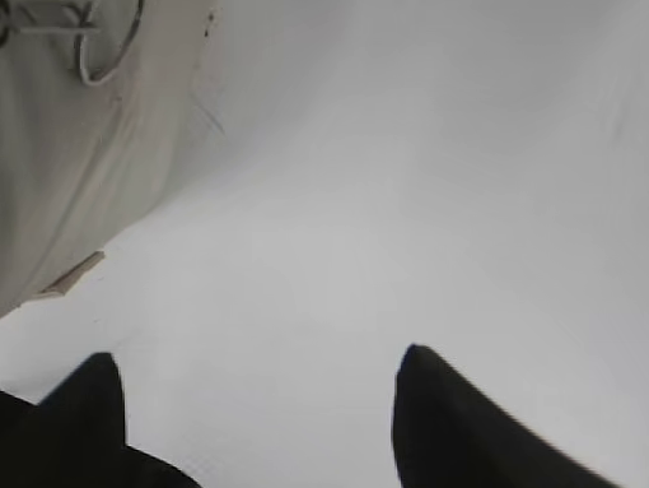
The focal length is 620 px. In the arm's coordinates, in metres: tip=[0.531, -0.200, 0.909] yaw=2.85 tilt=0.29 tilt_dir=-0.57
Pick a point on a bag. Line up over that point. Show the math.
Bag: at (18, 108)
Where the gripper would land: (345, 227)
Offset right in the picture ~ -0.057 m
Offset up in the picture ~ 0.052 m
Picture right, in the arm's axes = (cos(yaw), sin(yaw)) = (cos(2.85), sin(2.85)) = (-0.958, 0.287)
Picture up, in the arm's axes = (-sin(yaw), cos(yaw)) = (-0.287, -0.958)
Move = offset right * picture right + offset up * picture up = -0.057 * (-0.958, 0.287) + 0.052 * (-0.287, -0.958) = (0.040, -0.066) m
Goal = tip + move = (0.531, -0.200) + (0.040, -0.066) = (0.571, -0.266) m
Distance to move = sqrt(0.040**2 + (-0.066)**2) = 0.077 m
Lined up before the move (within 0.02 m)? 0.077 >= 0.02, so no
